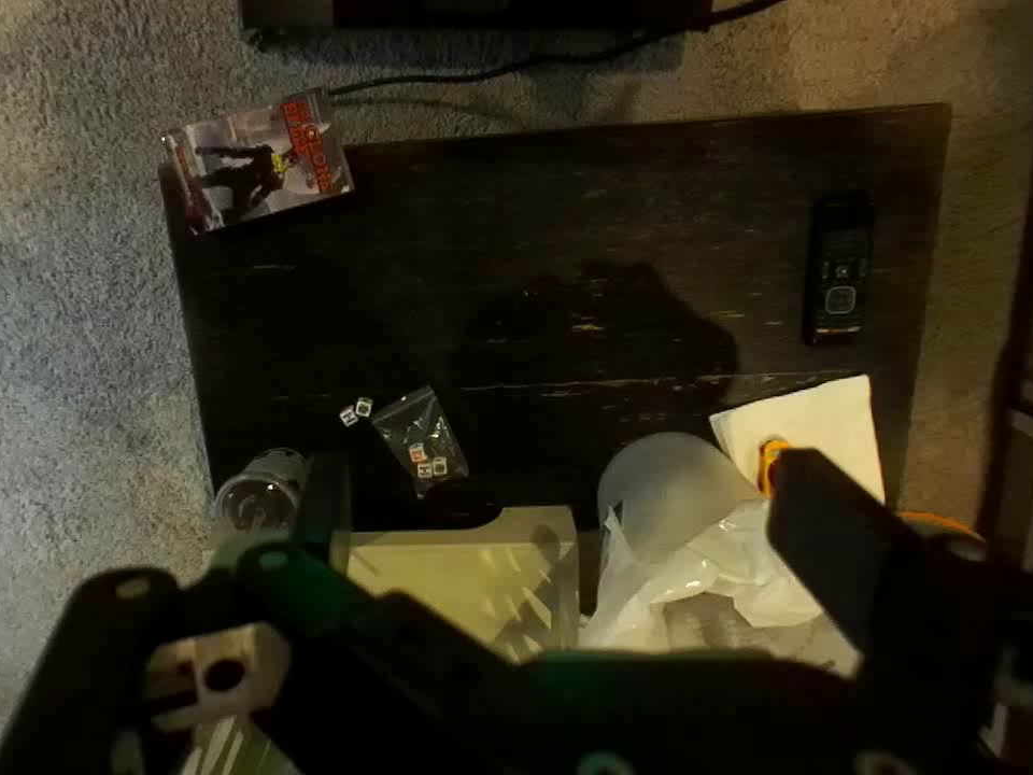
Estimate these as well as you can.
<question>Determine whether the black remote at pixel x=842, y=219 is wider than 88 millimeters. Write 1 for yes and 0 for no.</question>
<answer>0</answer>
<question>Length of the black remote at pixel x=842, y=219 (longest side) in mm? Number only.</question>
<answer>152</answer>
